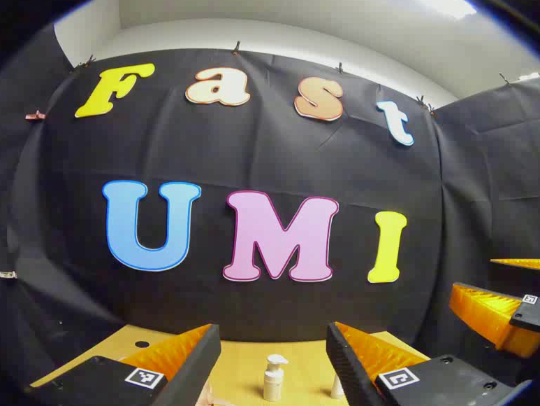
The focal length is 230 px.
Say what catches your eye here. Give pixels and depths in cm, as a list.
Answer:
- white pump bottle [274,378]: 35.9 cm

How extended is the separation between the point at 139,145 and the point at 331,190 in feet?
2.258

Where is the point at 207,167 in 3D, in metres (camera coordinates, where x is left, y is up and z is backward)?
(0.200, 0.130, -0.696)

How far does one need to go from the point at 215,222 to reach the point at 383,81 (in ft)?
4.243

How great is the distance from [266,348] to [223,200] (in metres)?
0.605

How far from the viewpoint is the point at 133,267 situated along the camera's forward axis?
63.5 cm

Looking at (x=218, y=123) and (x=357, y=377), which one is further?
(x=218, y=123)

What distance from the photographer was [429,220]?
801 mm

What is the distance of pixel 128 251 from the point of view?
2.077 ft

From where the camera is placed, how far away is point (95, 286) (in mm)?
632

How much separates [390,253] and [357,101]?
29.06 inches

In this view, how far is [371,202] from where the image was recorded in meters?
0.770

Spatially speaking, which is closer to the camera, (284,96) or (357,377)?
(357,377)

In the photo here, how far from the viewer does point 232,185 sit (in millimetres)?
700

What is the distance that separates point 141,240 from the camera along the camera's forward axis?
0.646m

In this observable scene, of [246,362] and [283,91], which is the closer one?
[246,362]

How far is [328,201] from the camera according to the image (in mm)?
724

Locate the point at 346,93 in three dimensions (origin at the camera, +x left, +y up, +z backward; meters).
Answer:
(-0.331, 0.565, -0.862)
